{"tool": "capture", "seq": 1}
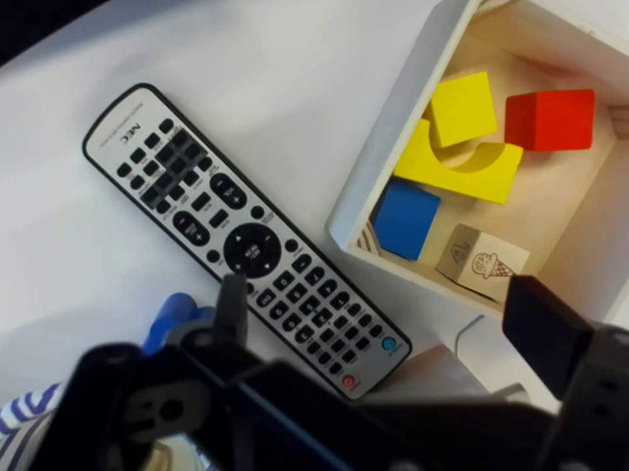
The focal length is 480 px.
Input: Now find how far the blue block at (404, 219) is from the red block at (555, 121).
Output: 0.088 meters.
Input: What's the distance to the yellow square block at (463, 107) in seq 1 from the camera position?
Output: 0.239 meters.
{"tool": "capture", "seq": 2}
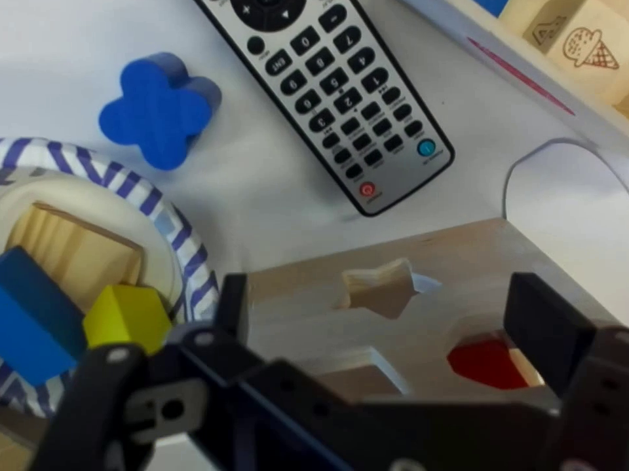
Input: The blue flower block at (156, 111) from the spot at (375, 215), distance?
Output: 0.104 meters.
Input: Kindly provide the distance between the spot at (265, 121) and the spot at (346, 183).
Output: 0.047 meters.
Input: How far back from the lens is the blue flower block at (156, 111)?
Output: 0.174 meters.
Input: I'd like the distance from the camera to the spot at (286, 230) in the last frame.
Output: 0.240 meters.
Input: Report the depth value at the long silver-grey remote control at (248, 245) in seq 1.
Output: 0.242 meters.
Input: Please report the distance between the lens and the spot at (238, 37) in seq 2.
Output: 0.183 meters.
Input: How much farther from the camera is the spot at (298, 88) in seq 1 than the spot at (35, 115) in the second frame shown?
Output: 0.044 meters.
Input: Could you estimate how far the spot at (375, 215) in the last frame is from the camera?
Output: 0.220 meters.
